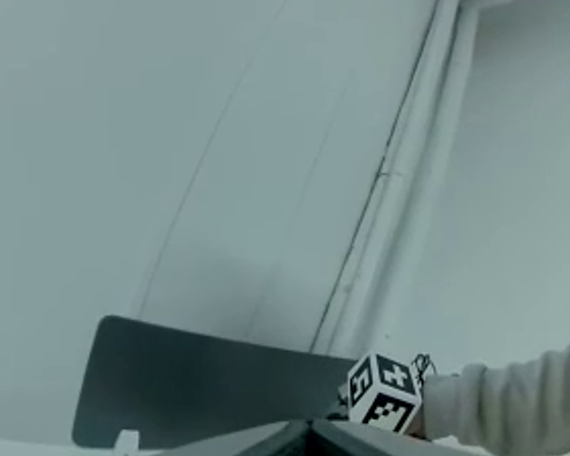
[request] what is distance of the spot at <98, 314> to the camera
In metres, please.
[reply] The depth is 0.506 metres.
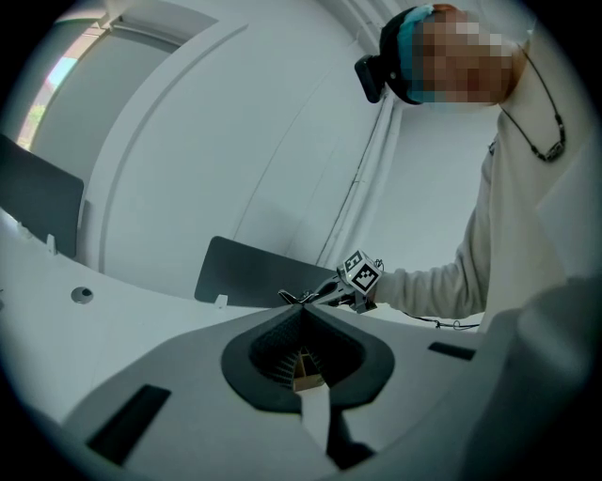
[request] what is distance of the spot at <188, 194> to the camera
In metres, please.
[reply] The depth is 0.396 metres.
